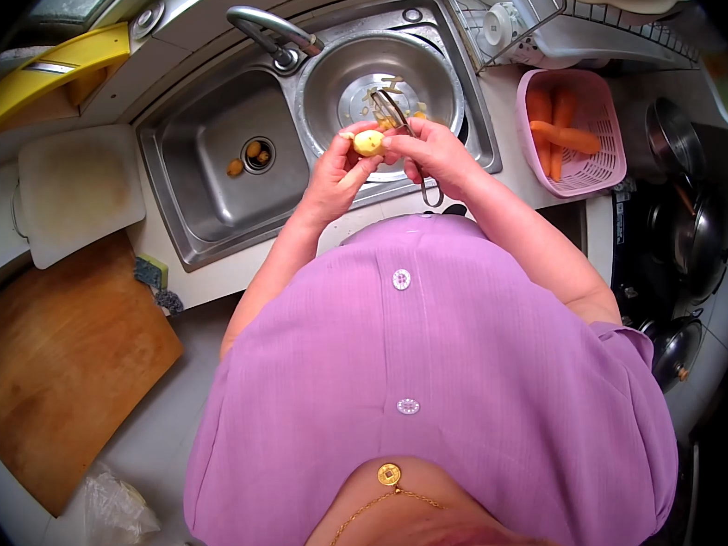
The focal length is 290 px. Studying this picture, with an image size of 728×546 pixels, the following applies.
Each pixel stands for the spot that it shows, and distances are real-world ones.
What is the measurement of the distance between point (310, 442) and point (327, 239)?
449 millimetres

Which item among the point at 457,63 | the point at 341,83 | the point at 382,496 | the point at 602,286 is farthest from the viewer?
the point at 341,83

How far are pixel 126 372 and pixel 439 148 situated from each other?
833mm

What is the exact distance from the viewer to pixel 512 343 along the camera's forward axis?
15.5 centimetres

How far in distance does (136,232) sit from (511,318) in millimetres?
827

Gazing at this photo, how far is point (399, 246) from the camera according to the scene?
211 millimetres

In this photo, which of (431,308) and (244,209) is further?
(244,209)

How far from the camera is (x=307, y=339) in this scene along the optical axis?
20.9 centimetres

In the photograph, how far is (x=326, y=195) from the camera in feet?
1.013

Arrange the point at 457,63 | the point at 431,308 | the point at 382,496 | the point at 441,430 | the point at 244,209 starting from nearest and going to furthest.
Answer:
1. the point at 382,496
2. the point at 441,430
3. the point at 431,308
4. the point at 457,63
5. the point at 244,209

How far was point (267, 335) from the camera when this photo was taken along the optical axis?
8.28 inches

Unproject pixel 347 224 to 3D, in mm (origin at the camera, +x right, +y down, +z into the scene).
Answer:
(-33, -95, 554)

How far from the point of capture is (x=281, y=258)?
1.116 ft

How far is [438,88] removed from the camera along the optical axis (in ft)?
1.584

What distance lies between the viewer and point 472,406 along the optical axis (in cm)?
15.7

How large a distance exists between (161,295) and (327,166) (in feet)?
1.918

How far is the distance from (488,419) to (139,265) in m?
0.795

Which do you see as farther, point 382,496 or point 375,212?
point 375,212

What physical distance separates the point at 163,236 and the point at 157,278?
4.38 inches

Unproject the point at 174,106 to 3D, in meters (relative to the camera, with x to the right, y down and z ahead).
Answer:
(-0.446, -0.402, 0.474)

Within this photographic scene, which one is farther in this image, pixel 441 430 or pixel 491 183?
pixel 491 183

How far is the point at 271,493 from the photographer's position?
133 millimetres

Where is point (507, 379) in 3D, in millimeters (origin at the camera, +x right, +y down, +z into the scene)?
(91, 66, 153)
